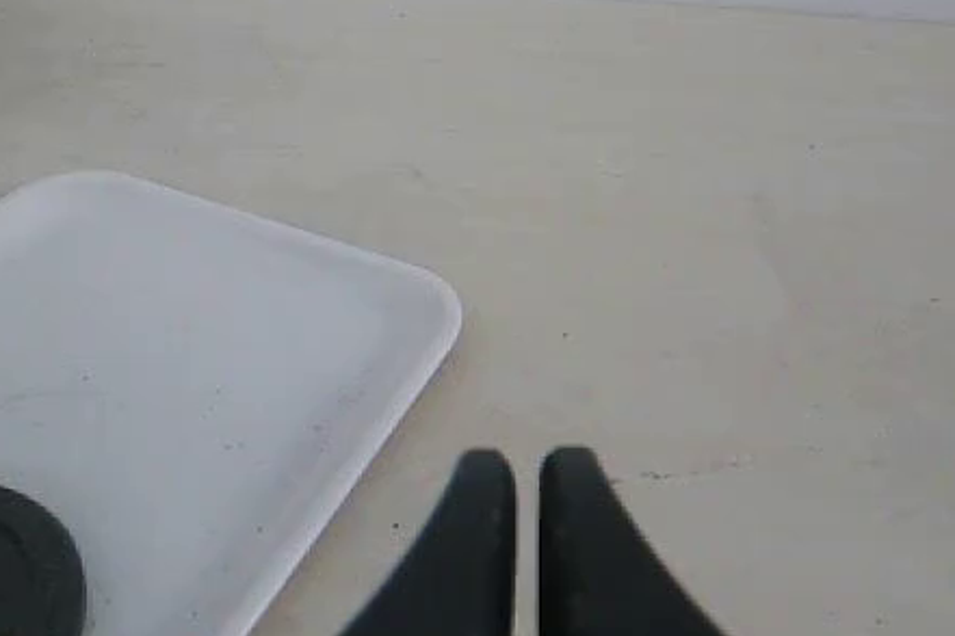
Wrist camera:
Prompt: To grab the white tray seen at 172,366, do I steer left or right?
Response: Left

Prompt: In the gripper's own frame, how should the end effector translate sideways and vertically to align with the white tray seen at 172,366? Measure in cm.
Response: 12.5cm left, 10.1cm down

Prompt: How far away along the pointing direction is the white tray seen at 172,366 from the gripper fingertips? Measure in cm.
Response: 23.3cm

